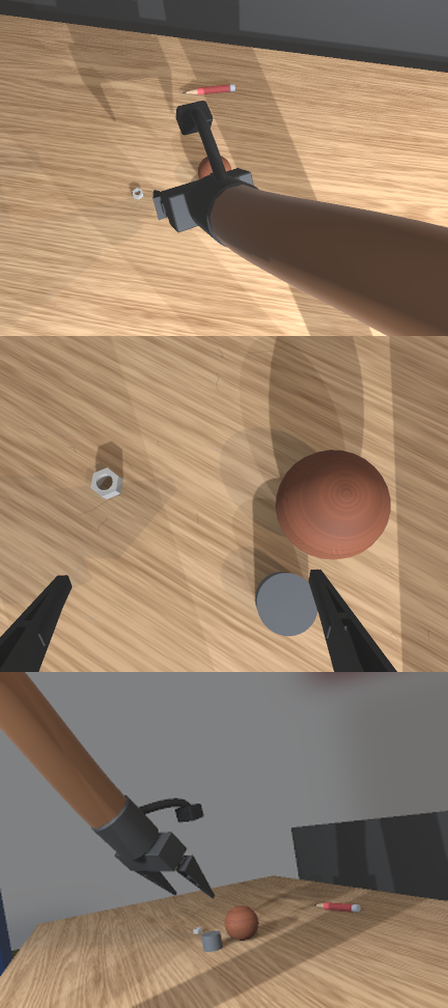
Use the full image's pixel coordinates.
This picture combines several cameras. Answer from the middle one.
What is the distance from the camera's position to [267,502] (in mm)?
210

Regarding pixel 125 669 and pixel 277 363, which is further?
pixel 277 363

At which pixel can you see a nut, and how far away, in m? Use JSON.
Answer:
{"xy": [99, 481], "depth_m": 0.213}

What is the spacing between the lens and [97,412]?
0.744 feet

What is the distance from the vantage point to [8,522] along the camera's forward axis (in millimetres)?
217

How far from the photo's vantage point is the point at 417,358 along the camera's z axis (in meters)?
0.22

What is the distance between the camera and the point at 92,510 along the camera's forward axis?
21.5 centimetres

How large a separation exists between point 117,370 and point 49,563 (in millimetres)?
133

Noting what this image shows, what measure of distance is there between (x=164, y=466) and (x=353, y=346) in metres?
0.15

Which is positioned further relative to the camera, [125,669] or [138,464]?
[138,464]

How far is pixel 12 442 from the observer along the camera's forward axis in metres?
0.23

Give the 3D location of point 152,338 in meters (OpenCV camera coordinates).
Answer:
(-0.049, -0.113, 0.234)

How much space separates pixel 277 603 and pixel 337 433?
11.2 cm

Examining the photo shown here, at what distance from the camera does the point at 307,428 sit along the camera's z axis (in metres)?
0.22

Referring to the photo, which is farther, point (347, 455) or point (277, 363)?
point (277, 363)

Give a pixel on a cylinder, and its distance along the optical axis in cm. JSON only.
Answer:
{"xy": [285, 604], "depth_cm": 17.6}

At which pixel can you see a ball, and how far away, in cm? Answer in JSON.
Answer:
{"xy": [333, 504], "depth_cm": 15.2}

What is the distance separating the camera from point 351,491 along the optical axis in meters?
0.15

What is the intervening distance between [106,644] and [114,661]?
0.035 ft

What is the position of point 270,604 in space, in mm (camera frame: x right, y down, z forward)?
(24, 52, 176)
